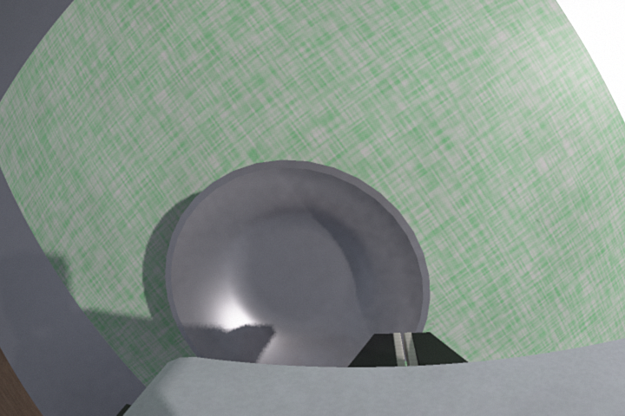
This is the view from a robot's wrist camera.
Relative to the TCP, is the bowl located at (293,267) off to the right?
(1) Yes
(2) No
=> 2
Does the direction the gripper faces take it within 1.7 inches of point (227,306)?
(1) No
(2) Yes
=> 1
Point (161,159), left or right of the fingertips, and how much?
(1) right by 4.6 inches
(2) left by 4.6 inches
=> 2
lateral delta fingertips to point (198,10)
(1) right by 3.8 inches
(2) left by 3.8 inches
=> 2
